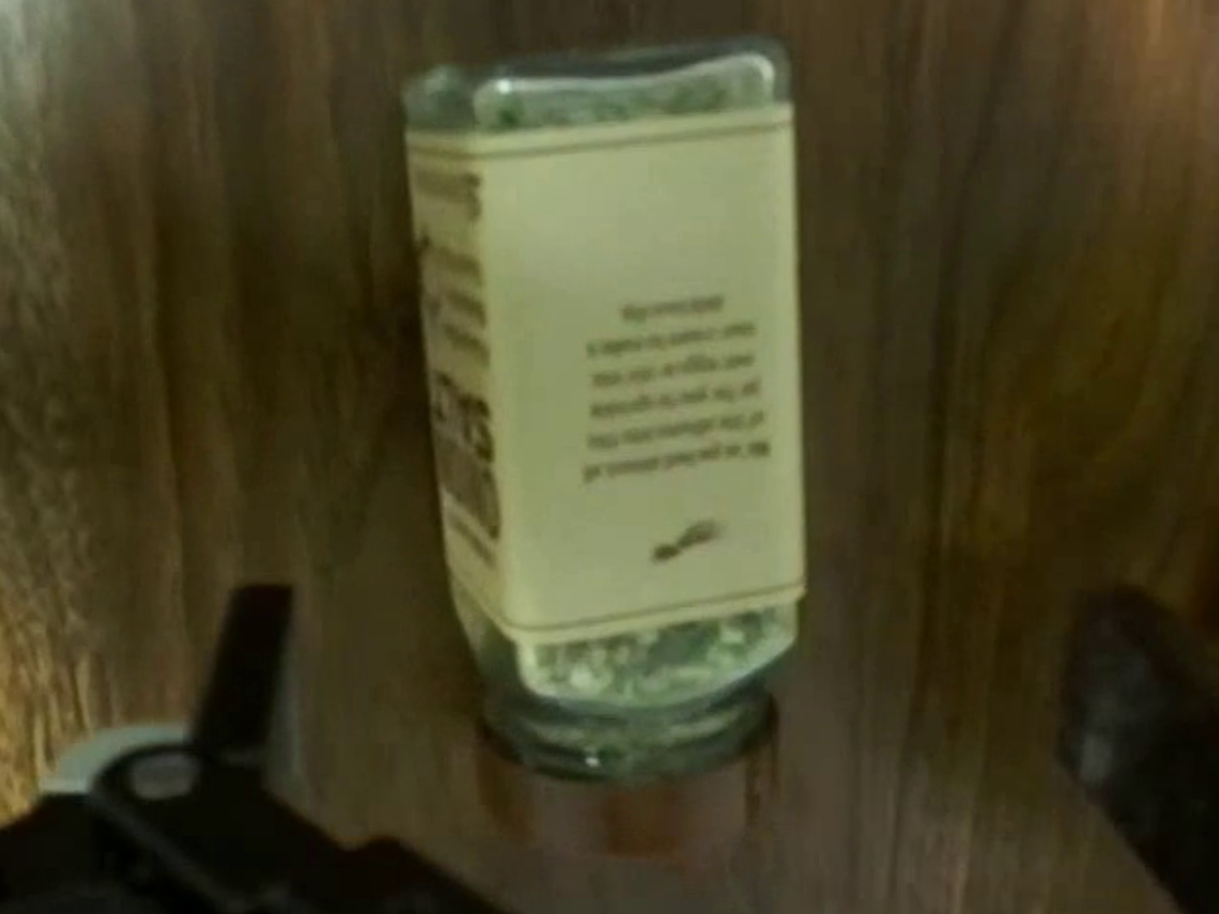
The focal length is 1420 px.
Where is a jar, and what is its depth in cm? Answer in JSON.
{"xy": [602, 162], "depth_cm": 16.8}
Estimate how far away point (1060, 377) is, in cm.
24.2
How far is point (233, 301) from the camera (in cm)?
20.4
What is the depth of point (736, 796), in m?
0.194
